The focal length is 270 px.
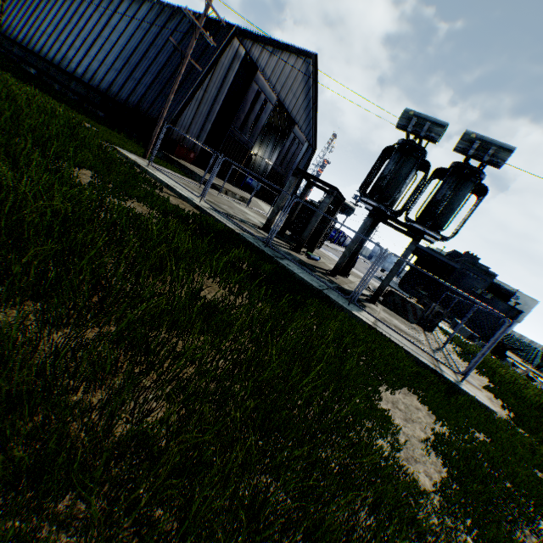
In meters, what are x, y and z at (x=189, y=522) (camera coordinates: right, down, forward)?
(-0.43, 1.33, 1.44)

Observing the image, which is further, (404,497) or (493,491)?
(493,491)

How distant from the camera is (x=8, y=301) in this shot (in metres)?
2.30

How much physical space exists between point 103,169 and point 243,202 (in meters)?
17.1

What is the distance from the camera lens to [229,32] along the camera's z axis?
21.2 m

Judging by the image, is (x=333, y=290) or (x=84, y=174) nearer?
(x=84, y=174)

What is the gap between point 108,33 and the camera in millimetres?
25922

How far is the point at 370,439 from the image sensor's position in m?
3.34

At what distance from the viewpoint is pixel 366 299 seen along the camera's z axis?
12164 mm

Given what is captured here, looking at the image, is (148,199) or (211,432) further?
(148,199)

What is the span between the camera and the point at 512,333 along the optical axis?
192 ft

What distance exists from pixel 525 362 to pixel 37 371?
46.5 meters

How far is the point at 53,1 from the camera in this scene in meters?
30.1

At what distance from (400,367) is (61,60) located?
39633 millimetres

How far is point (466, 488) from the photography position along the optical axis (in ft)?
10.9

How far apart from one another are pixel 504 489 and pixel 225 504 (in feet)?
13.3

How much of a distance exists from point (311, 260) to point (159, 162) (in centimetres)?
1168

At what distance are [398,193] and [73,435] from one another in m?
13.6

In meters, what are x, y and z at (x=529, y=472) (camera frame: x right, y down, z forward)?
(4.05, 3.16, 4.27)

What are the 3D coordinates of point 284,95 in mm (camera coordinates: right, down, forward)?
(1461, -19565, 30172)

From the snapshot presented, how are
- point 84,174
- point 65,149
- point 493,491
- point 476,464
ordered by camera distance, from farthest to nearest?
1. point 65,149
2. point 84,174
3. point 476,464
4. point 493,491

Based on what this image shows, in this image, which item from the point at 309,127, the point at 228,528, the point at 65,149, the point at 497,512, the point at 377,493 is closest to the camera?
the point at 228,528

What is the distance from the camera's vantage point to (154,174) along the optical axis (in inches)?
476
